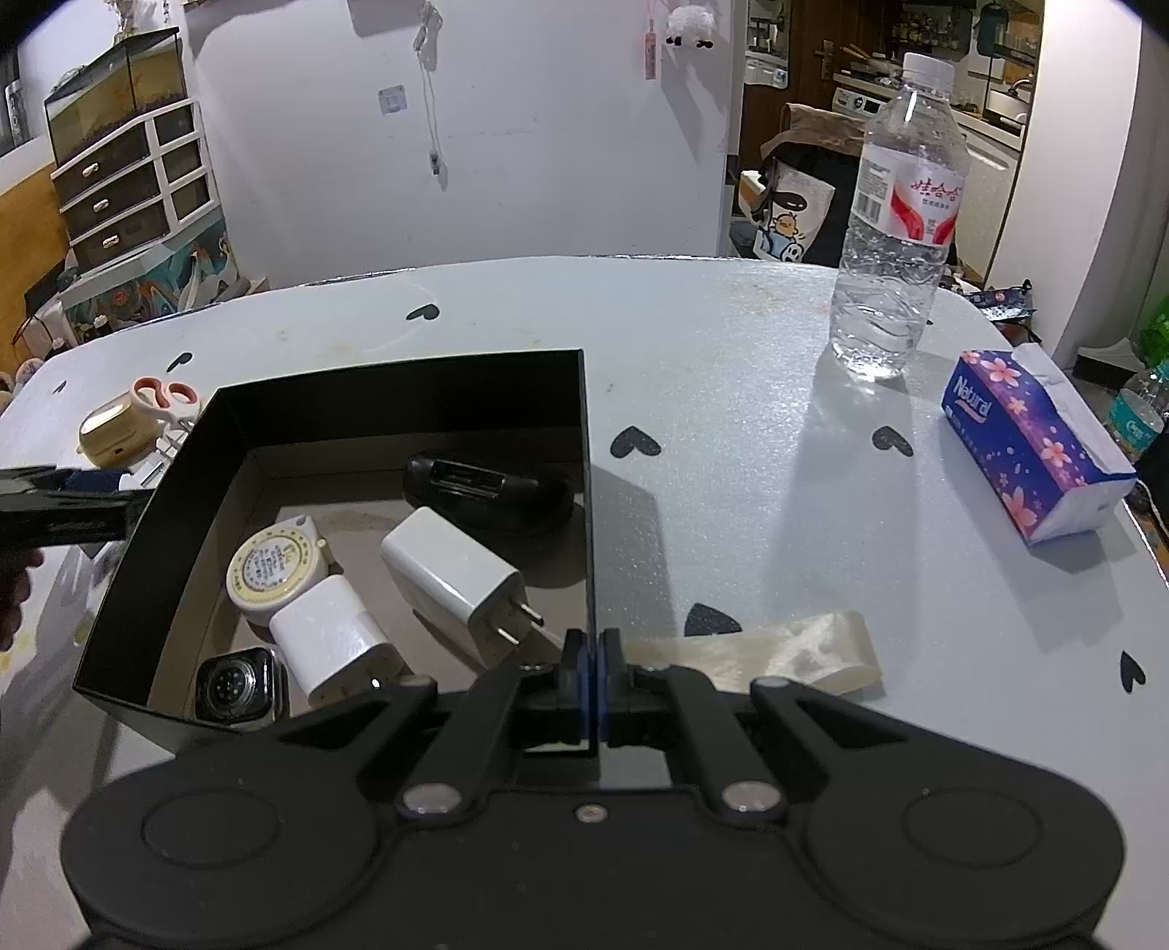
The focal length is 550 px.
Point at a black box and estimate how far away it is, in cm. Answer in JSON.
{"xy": [322, 446], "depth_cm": 26.8}
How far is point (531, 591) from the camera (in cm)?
23.5
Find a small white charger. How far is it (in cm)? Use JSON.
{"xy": [460, 588], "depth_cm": 18.2}
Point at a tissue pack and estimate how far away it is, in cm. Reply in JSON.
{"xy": [1053, 466], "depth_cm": 21.4}
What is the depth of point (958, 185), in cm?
23.1
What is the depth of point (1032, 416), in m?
0.234
